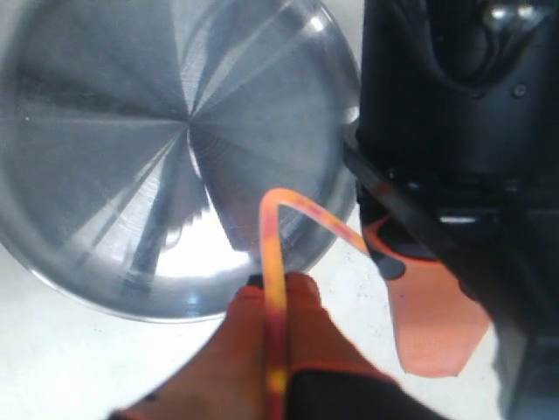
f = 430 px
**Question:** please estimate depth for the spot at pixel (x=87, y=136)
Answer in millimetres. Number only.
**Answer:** 272

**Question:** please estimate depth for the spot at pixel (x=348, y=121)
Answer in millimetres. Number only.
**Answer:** 321

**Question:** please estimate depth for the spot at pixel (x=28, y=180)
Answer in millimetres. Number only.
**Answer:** 260

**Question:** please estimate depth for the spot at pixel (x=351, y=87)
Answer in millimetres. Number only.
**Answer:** 320

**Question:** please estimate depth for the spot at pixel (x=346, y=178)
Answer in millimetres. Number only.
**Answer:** 315

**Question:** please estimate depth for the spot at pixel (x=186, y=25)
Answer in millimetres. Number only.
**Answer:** 292

